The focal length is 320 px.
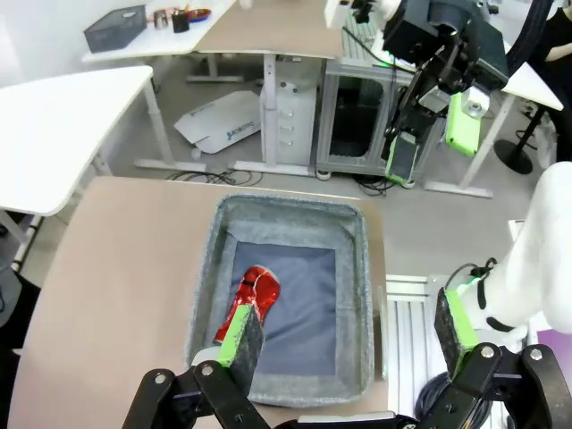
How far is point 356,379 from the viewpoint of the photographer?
38.8 centimetres

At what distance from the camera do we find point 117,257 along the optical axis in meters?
0.526

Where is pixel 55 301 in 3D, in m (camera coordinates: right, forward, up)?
(-0.424, 0.478, -0.152)

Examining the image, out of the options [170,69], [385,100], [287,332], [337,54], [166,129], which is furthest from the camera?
[170,69]

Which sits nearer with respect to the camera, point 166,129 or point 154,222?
point 154,222

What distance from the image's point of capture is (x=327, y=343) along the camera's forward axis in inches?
16.68

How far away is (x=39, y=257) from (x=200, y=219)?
1.511 meters

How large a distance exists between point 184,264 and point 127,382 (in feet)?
0.704

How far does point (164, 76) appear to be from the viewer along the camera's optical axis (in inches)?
98.04

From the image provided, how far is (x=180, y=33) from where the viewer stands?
4.165 ft

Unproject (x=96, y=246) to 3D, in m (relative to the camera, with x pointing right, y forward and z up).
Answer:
(-0.360, 0.541, -0.051)

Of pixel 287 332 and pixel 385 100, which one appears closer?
pixel 287 332

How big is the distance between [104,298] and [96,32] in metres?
1.307

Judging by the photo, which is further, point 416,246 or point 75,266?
point 416,246

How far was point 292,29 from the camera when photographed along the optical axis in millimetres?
1204

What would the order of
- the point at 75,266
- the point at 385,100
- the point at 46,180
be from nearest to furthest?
the point at 75,266 < the point at 46,180 < the point at 385,100

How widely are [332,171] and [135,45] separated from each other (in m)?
1.182

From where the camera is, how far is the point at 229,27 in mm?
1255

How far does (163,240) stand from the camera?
54.1 cm

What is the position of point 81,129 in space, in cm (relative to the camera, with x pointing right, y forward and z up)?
(-58.7, 77.9, 25.9)

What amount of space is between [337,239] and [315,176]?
4.047 feet

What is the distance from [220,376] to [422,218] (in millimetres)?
1581

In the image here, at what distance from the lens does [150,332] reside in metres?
0.448
